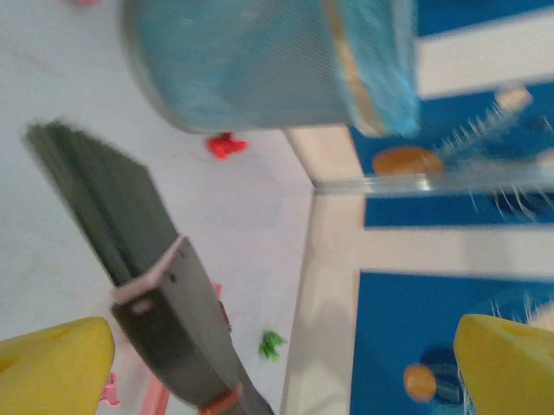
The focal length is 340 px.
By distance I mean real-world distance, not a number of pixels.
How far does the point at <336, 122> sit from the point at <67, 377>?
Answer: 311 mm
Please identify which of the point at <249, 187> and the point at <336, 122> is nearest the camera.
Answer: the point at <336, 122>
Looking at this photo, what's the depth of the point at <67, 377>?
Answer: 76 mm
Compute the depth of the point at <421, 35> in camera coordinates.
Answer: 537 mm
